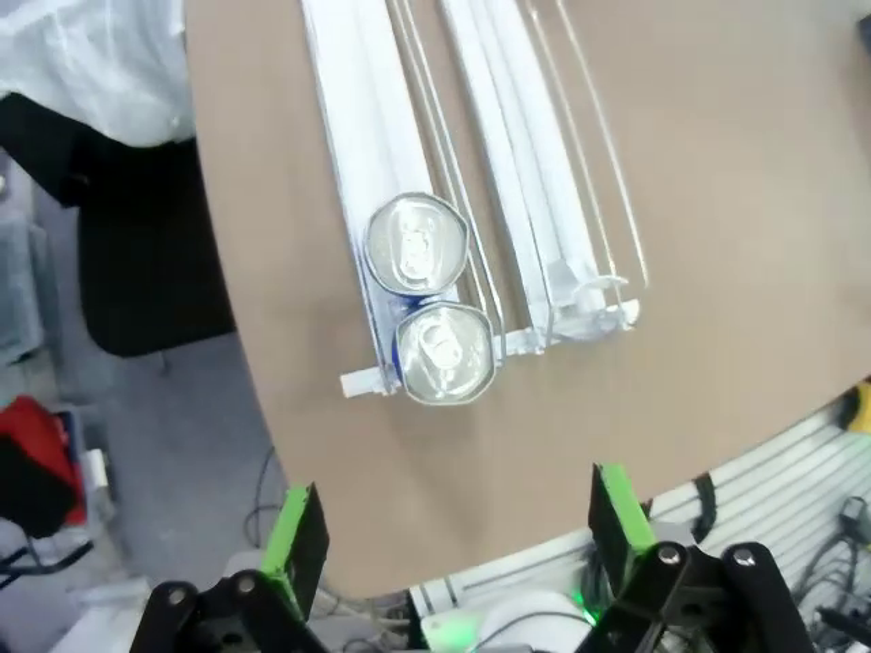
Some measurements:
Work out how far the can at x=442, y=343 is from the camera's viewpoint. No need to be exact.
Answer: Roughly 23 centimeters.
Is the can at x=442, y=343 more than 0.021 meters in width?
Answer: Yes.
